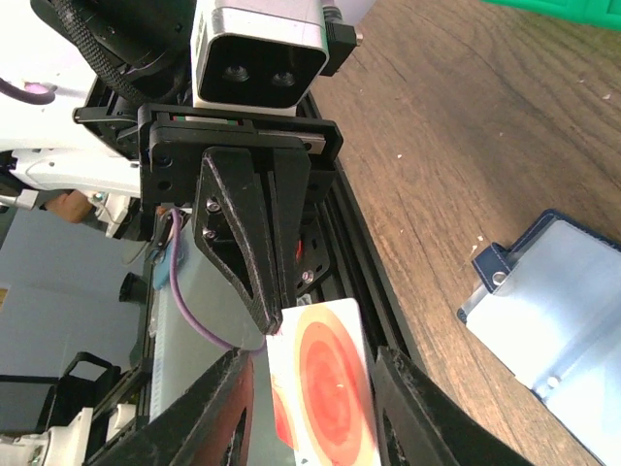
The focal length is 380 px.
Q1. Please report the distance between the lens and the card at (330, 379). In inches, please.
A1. Approximately 4.5 inches.

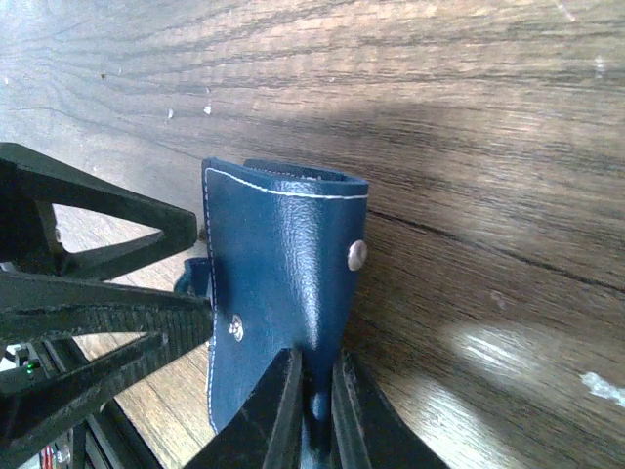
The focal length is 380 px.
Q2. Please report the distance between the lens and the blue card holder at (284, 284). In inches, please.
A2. Approximately 3.4 inches.

